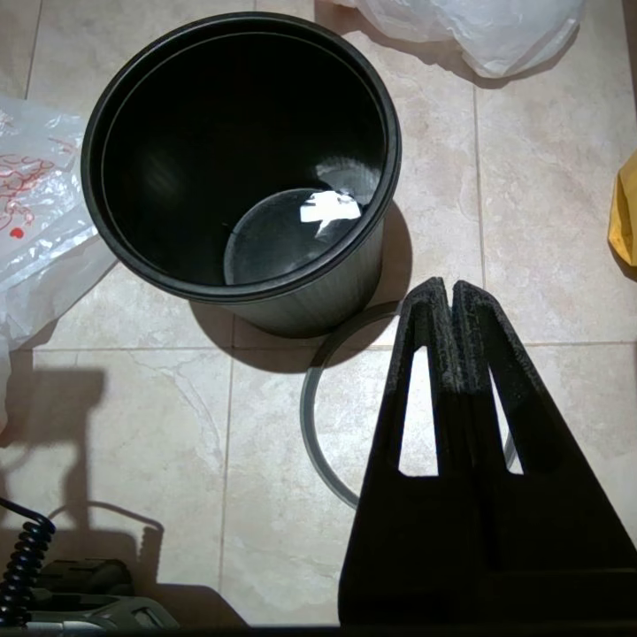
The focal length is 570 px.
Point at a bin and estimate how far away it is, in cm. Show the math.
Position in the image: (129, 106)
Edges: (97, 101), (385, 215)
Size in the image = √((385 − 97)² + (215 − 101)²) = 310 px
True size ≈ 26.2 cm
Distance from the camera = focal length × true size / size in the image = 570 × 26.2 / 310 = 48.2 cm
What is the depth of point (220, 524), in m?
0.632
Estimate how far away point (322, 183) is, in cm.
70.8
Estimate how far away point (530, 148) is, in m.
0.732
